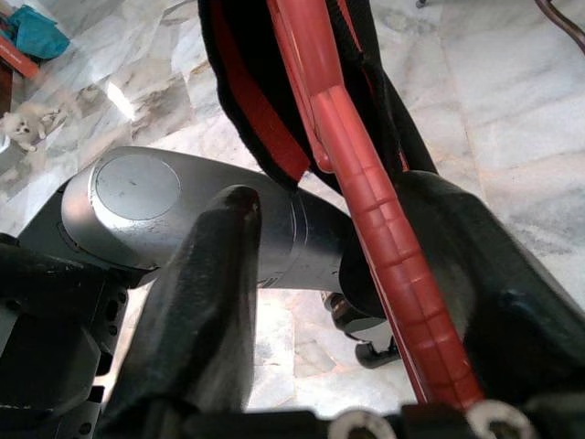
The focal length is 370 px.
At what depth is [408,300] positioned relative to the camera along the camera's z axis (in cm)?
7.2

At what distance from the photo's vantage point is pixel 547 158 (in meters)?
0.728

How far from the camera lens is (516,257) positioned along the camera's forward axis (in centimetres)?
6.1

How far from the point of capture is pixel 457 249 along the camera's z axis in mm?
68

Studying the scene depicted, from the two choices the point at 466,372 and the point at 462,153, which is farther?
the point at 462,153

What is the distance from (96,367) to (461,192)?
20.4 centimetres

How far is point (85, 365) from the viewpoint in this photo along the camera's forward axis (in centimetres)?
18.7

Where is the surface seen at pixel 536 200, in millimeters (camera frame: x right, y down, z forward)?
(471, -28, 710)

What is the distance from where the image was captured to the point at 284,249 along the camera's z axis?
0.870 ft

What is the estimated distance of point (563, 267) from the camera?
2.124ft

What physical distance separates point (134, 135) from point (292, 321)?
927mm

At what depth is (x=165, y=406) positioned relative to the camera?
0.198 ft

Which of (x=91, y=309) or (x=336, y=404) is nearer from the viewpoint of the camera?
(x=91, y=309)

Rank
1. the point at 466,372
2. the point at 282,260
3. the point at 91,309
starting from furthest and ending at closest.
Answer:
the point at 282,260, the point at 91,309, the point at 466,372

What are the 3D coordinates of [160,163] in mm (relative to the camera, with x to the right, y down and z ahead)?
(-86, -34, 236)

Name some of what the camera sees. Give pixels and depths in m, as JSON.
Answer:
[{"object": "ribbed red bar", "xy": [383, 246], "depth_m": 0.076}]

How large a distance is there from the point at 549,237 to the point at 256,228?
0.761 m
